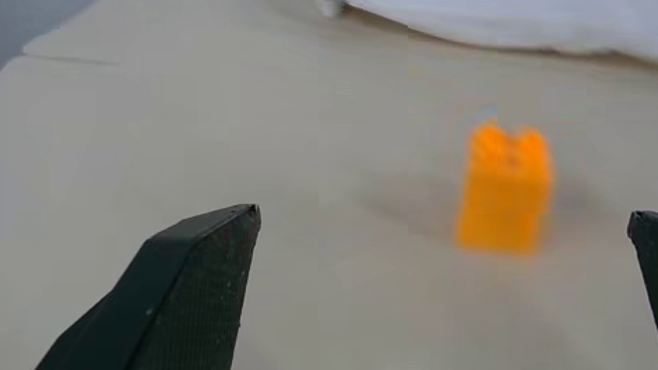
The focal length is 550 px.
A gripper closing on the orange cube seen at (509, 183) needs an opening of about 3.2 centimeters.
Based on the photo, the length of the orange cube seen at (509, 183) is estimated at 4.9 centimeters.
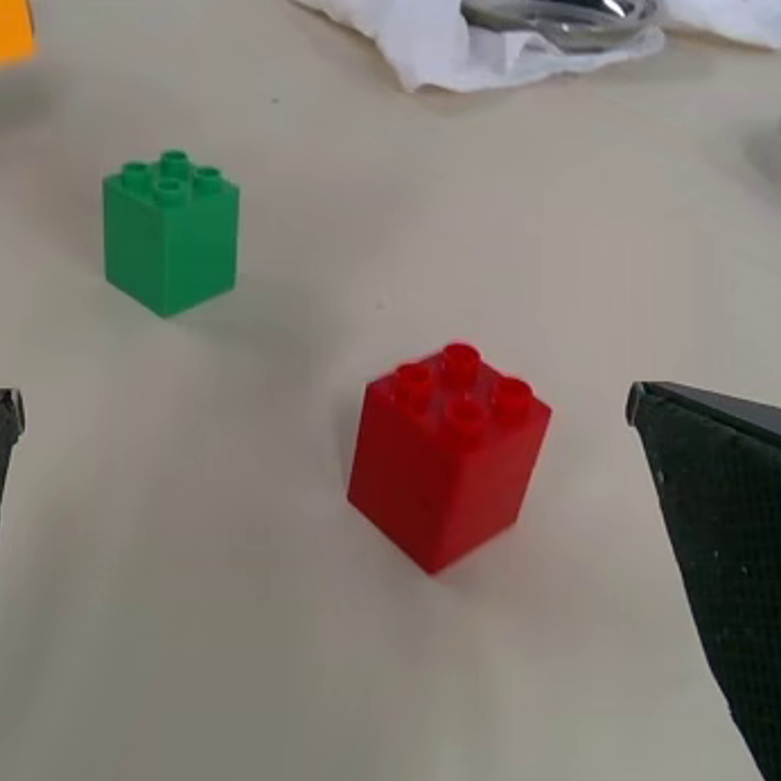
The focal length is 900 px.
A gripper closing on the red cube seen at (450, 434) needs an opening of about 4.9 centimeters.
